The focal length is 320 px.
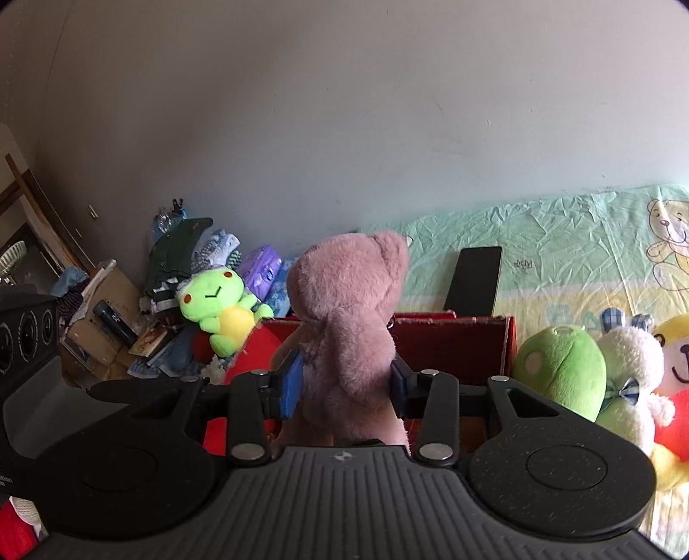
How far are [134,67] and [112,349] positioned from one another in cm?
100.1

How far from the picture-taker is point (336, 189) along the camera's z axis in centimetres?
71.1

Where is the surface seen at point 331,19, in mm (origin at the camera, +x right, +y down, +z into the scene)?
(-25, -466, 435)

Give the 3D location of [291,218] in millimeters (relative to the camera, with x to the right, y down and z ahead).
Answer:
(-141, -161, 829)

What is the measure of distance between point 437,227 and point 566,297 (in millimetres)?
309

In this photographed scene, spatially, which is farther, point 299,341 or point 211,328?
point 211,328

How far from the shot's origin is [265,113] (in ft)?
2.071

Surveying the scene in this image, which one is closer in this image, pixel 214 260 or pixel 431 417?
pixel 431 417

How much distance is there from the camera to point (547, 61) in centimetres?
35.1

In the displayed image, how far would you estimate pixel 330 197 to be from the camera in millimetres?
733

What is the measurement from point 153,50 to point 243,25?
32.1cm

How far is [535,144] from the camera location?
464 millimetres

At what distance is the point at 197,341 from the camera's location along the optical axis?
24.20 inches

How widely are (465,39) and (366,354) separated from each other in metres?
0.531

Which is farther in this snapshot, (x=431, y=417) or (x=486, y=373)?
(x=486, y=373)

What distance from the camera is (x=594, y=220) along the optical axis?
413 millimetres

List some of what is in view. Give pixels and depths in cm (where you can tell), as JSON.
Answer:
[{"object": "green frog", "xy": [220, 310], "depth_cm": 58.1}, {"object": "green plush", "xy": [560, 371], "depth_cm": 15.9}, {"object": "open red cardboard box", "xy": [452, 345], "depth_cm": 27.3}, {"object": "black phone", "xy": [474, 280], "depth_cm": 44.7}, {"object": "white plush", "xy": [633, 371]}, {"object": "green bear-print sheet", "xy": [560, 241], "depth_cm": 42.5}]

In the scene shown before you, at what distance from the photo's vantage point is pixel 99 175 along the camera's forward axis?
3.505 feet
